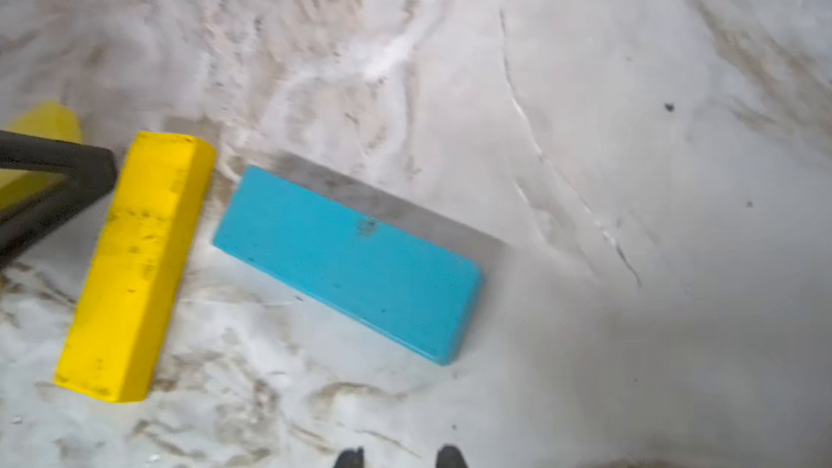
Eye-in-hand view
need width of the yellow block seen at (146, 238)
0.032m

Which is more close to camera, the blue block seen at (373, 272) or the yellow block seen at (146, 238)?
the blue block

